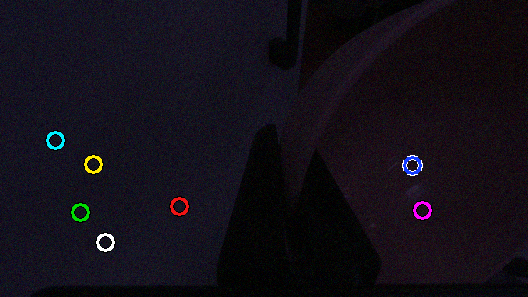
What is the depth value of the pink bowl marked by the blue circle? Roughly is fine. Roughly 15 cm.
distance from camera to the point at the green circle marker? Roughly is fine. Roughly 17 cm.
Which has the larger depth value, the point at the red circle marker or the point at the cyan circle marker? The point at the red circle marker.
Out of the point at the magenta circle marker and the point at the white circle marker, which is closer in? The point at the magenta circle marker.
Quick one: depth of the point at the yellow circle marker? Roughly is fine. Roughly 15 cm.
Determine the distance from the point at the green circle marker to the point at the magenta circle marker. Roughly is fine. Roughly 21 cm.
